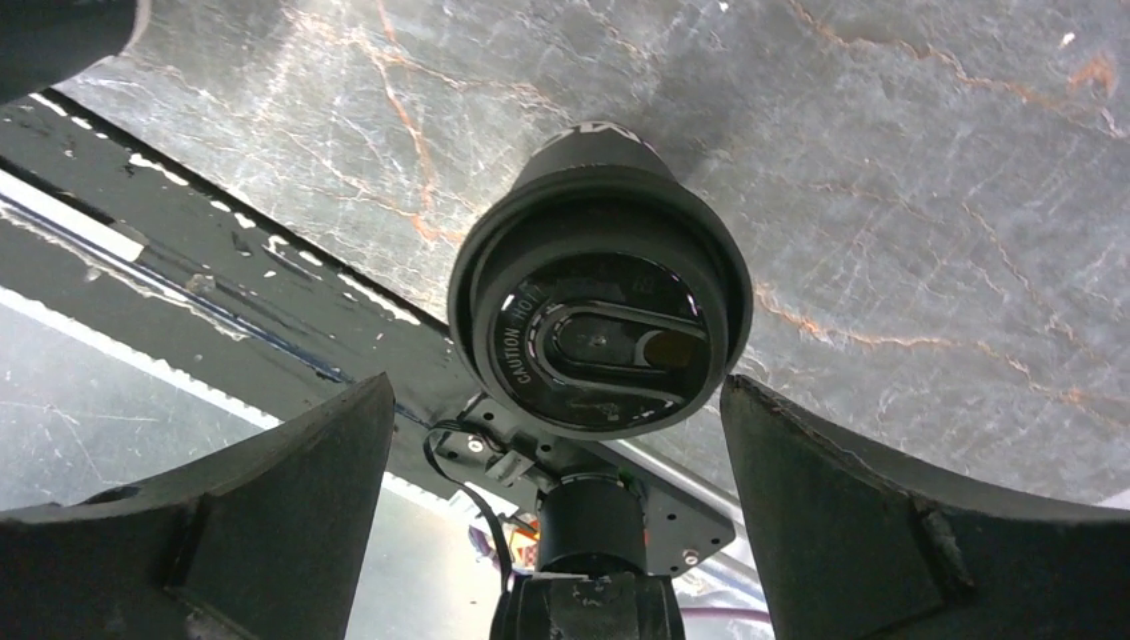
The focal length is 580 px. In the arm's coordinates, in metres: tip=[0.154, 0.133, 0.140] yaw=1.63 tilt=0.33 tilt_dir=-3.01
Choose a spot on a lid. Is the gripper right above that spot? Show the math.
Lid: pixel (586, 260)
Spot straight below the gripper: (557, 356)
Error right in the image ≈ 0.007 m
Error up in the image ≈ 0.031 m
Image right, in the arm's axes = (cos(yaw), sin(yaw)) = (cos(1.63), sin(1.63)) = (-0.059, 0.998)
Image up, in the arm's axes = (-sin(yaw), cos(yaw)) = (-0.998, -0.059)
Move = error right · image right + error up · image up = 0.007 · (-0.059, 0.998) + 0.031 · (-0.998, -0.059) = (-0.031, 0.005) m
Goal = tip + move = (0.154, 0.133) + (-0.031, 0.005) = (0.123, 0.138) m
Length of the move = √((-0.031)² + 0.005²) = 0.031 m
Lined up (within 0.02 m)? 0.031 ≥ 0.02, so no
